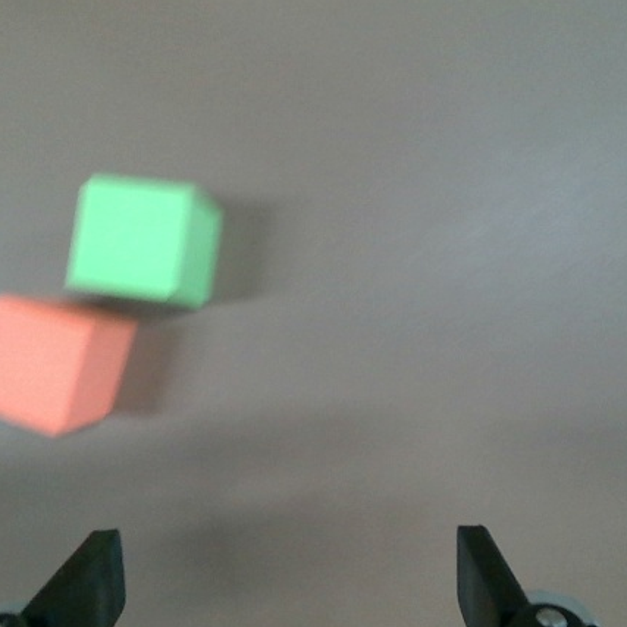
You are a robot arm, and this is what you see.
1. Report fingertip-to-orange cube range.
20.6 cm
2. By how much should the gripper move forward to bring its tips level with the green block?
15.4 cm
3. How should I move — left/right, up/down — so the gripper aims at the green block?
Left: 8.7 cm, up: 8.9 cm
